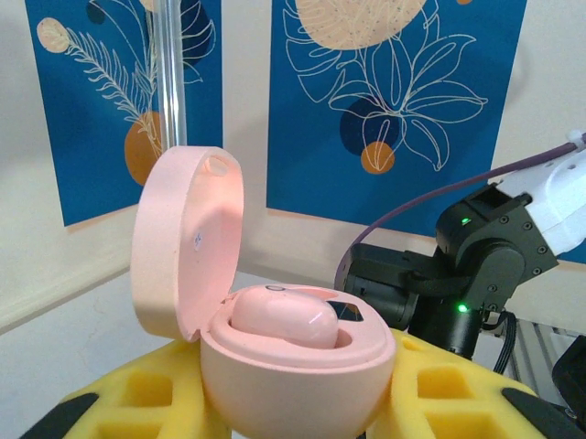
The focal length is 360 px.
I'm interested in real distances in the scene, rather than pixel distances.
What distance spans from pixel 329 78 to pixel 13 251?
602mm

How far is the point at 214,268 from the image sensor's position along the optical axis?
0.292 ft

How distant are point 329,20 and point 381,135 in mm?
225

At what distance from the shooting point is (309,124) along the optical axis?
70.2 cm

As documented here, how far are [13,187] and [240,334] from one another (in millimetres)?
639

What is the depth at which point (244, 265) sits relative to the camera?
33.72 inches

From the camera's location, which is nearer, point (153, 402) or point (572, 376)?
point (153, 402)

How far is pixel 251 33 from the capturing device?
69.9 cm

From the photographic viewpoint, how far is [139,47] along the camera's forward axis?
0.71m

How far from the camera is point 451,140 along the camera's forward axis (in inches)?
23.91

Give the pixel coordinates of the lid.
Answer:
[184,241]

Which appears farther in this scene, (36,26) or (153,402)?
(36,26)

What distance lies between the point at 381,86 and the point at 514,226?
1.452 ft

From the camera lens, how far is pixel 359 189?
0.70 metres

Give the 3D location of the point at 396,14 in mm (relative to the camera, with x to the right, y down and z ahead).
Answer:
(171, -340, 591)

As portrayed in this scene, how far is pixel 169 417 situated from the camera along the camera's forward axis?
56 millimetres

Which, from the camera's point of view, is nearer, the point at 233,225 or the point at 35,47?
the point at 233,225

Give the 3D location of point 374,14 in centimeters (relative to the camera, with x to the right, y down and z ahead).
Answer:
(13.8, -34.7, 60.5)
